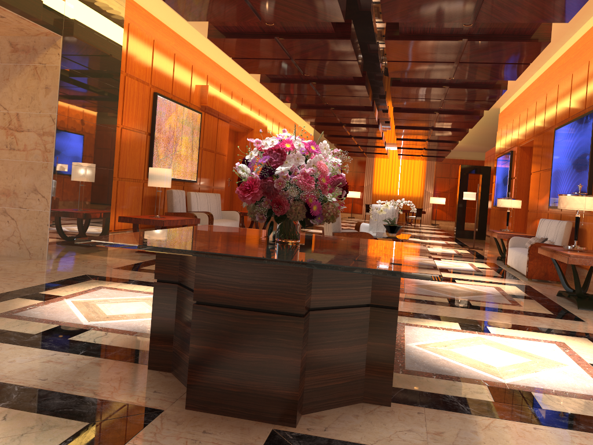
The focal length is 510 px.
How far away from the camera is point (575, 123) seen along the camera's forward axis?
8.21 meters

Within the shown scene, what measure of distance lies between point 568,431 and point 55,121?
240 inches

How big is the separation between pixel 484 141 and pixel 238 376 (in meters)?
23.3

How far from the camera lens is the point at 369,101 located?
11.7 metres

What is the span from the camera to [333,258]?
7.52ft

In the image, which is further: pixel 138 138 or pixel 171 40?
pixel 171 40

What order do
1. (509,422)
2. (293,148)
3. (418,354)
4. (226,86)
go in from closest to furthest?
(509,422), (293,148), (418,354), (226,86)

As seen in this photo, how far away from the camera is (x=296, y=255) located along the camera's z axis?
7.47 ft

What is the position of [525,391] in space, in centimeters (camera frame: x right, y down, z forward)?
(130, 108, 291)

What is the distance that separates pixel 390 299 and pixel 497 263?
26.9 feet

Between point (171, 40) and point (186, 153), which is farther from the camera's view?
point (186, 153)

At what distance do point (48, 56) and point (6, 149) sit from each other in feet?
4.19

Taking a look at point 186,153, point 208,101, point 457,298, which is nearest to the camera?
point 457,298

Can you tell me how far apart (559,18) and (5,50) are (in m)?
6.70

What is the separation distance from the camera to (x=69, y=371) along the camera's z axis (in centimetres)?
270

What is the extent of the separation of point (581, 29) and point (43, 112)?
8.39 metres

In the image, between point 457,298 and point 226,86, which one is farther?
point 226,86

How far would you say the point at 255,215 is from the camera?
2795mm

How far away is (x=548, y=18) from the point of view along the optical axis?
5960mm

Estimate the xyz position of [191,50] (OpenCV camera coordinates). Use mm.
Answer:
(-2058, -2988, 10102)

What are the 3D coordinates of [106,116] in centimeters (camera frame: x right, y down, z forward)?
(-270, -121, 729)

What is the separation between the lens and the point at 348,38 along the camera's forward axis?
7299mm

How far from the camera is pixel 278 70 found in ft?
31.0
